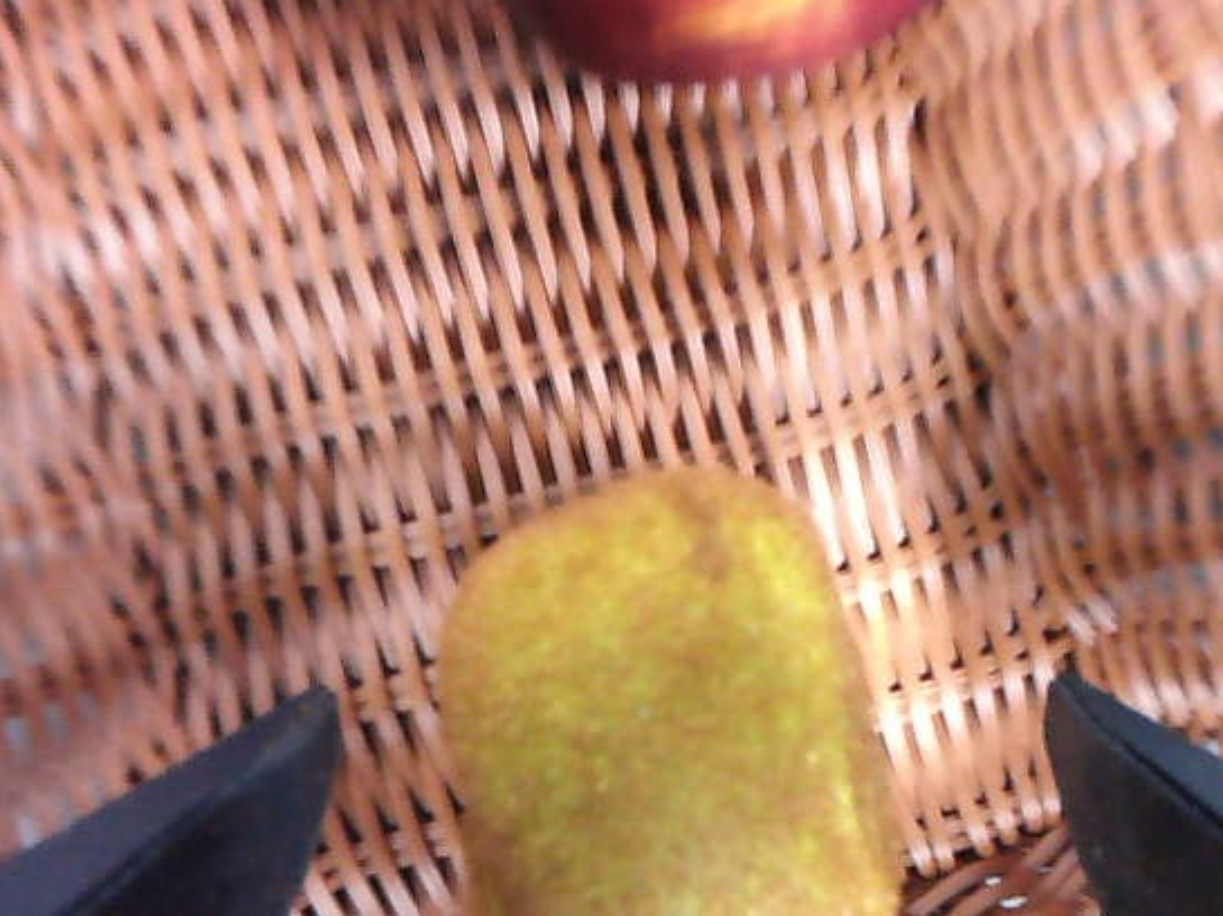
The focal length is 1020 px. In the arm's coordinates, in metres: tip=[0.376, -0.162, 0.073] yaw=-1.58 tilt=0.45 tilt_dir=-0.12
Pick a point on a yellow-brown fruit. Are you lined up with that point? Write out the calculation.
Yellow-brown fruit: at (669, 744)
Where the gripper would land: (705, 708)
Error right in the picture ~ -0.005 m
Error up in the picture ~ -0.002 m
Picture right, in the arm's axes = (cos(yaw), sin(yaw)) = (cos(-1.58), sin(-1.58)) = (-0.009, -1.000)
Picture up, in the arm's axes = (-sin(yaw), cos(yaw)) = (1.000, -0.009)
Move = error right * picture right + error up * picture up = -0.005 * (-0.009, -1.000) + (-0.002) * (1.000, -0.009) = (-0.002, 0.005) m
New position = tip + move = (0.376, -0.162) + (-0.002, 0.005) = (0.374, -0.157) m
Distance to move = sqrt((-0.002)**2 + 0.005**2) = 0.005 m
Lined up (within 0.02 m)? 0.005 < 0.02, so yes
